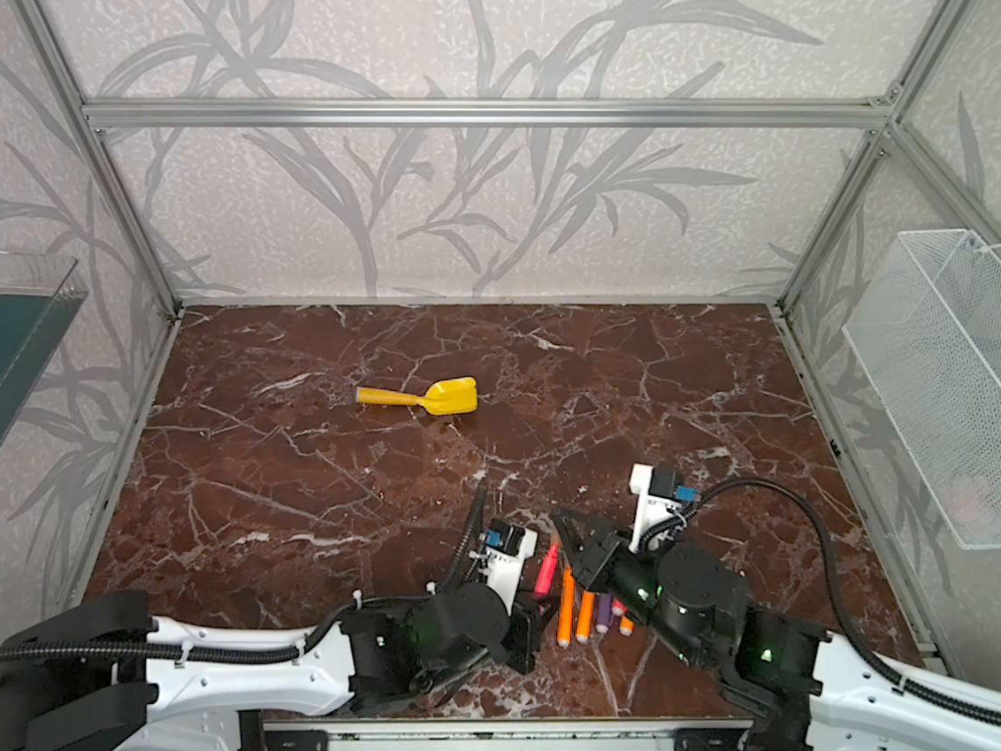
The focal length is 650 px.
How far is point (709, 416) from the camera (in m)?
1.08
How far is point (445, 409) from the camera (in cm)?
109.1
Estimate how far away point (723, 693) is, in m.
0.57
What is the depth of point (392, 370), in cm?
113.9
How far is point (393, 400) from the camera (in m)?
1.08
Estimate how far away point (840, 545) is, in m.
0.93
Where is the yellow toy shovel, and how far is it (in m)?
(451, 395), 1.099 m
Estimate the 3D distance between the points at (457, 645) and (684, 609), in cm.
19.7
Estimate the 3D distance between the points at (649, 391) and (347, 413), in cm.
51.1
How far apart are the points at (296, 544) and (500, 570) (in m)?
0.38
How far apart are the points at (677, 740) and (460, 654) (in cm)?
36.8
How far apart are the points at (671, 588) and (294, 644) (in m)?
0.32
